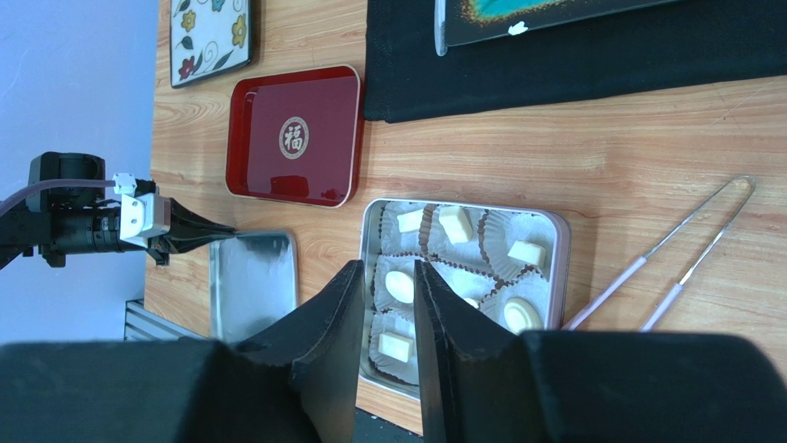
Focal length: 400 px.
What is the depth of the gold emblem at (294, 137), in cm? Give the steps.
Real size: about 5.5 cm
Opposite edges: (294, 117), (294, 159)
Size in the image = 159 - 117 = 42 px
Distance = focal length * real size / size in the image = 400 * 5.5 / 42 = 52.4 cm
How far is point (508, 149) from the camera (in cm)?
36.8
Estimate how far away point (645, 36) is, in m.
0.298
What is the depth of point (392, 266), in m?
0.410
